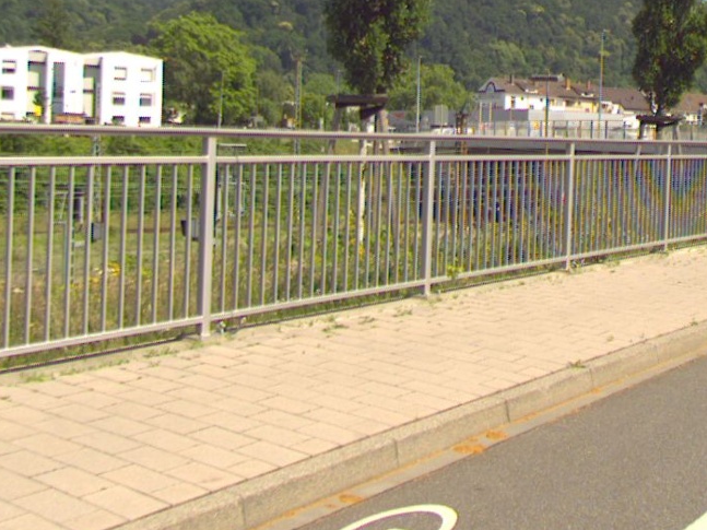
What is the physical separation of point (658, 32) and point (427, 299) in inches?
363

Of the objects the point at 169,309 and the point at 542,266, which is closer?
the point at 169,309

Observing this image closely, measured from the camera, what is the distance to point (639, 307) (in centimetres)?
876

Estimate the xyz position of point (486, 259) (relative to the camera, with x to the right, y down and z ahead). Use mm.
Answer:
(1211, -53, 9717)

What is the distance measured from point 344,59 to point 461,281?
2575 mm

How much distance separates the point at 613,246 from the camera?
1371cm

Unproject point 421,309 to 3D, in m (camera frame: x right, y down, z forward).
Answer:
(0.53, 0.32, 8.26)

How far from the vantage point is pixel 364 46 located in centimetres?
1079

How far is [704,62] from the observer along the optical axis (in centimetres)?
1606

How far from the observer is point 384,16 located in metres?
10.7

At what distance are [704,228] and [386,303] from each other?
22.0 feet

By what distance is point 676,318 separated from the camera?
27.2ft

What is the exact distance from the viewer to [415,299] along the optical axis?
28.8 feet

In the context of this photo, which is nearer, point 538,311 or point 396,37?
point 538,311

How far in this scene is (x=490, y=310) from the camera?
27.2 ft

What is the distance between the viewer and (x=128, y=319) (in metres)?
7.63

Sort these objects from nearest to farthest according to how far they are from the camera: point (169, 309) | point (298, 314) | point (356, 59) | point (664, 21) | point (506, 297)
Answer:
point (169, 309), point (298, 314), point (506, 297), point (356, 59), point (664, 21)

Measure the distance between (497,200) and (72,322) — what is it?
160 inches

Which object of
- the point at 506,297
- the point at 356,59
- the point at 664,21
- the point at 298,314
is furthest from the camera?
the point at 664,21

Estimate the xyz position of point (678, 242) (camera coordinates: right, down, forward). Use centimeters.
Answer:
(422, -28, 1383)

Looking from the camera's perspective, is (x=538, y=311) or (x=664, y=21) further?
(x=664, y=21)

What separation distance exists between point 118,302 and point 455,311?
8.05 ft

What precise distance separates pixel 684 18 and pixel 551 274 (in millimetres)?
7785
